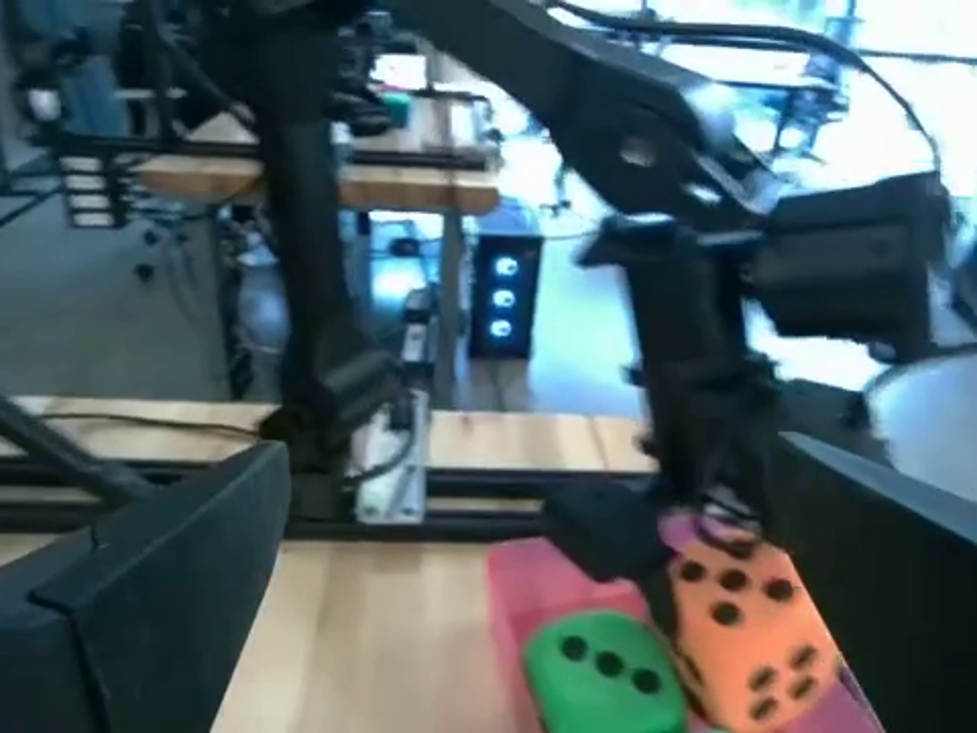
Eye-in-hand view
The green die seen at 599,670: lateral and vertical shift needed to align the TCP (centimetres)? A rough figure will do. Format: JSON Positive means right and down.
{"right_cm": 6, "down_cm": 24}
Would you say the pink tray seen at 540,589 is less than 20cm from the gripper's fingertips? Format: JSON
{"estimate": false}
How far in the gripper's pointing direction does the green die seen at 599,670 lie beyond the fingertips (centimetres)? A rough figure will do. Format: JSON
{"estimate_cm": 19}
